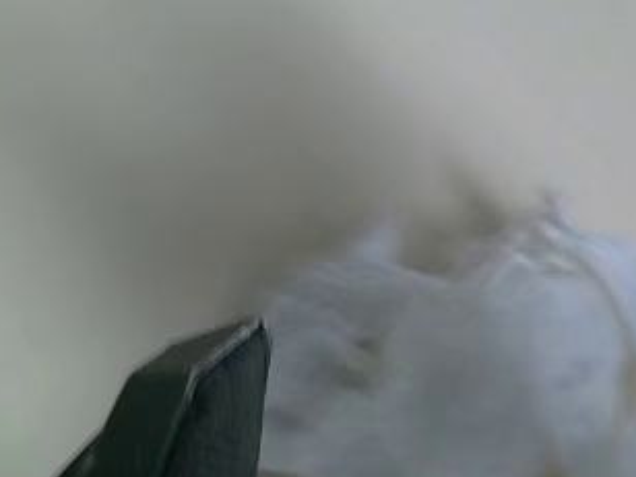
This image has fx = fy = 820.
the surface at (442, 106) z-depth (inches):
7
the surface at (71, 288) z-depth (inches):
5
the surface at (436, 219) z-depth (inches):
6
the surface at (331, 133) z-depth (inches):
6
